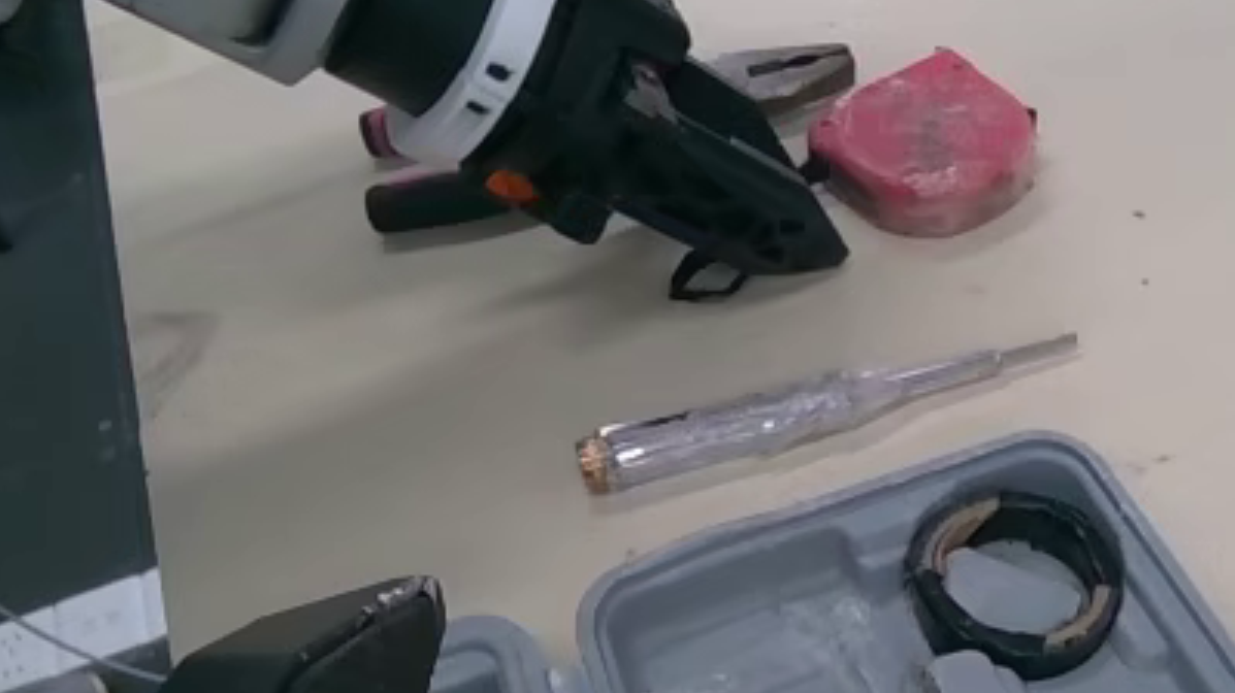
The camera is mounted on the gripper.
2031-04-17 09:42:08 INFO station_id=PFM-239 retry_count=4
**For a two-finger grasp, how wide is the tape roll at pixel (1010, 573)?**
My estimate is 4.5 centimeters.

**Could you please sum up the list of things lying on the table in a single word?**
Tools

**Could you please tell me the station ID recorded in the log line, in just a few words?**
PFM-239

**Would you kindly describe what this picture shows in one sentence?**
A dark robotic gripper reaches over a pale table holding pliers, a red tape measure, a clear-handled screwdriver and a grey plastic case with a black ring-shaped roll in it.

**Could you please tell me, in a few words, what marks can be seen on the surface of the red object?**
Pale, whitish scuffs

